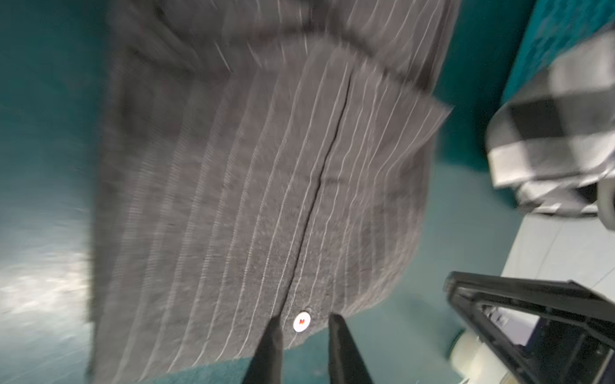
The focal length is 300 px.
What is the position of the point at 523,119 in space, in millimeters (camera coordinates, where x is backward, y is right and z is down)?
(-276, 201, -64)

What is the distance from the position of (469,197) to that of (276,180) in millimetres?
304

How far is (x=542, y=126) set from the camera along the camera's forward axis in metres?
0.266

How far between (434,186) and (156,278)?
272mm

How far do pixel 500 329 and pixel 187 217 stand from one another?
0.644 ft

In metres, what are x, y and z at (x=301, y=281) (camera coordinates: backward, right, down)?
(-0.209, -0.004, 0.056)

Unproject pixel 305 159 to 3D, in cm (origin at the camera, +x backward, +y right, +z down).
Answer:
(-17.3, -0.1, -1.8)

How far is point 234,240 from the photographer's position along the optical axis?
165 millimetres

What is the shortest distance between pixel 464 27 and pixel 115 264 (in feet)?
1.024

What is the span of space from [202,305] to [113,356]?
52 mm

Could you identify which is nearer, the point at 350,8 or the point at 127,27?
the point at 127,27

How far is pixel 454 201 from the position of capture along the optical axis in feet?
1.169

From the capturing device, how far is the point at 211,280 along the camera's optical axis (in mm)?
167

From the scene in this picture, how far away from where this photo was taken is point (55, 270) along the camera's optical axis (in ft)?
0.486

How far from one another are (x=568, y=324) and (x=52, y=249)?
0.273 metres

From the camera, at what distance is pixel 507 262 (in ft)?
1.800

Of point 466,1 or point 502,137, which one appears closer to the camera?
point 466,1

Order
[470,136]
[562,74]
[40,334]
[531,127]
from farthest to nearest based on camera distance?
[470,136]
[531,127]
[562,74]
[40,334]

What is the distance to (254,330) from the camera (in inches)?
7.77

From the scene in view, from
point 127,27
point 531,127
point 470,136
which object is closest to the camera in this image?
point 127,27

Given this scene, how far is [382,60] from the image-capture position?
191 millimetres

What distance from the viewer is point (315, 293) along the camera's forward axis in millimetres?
223

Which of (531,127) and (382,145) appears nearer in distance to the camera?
(382,145)
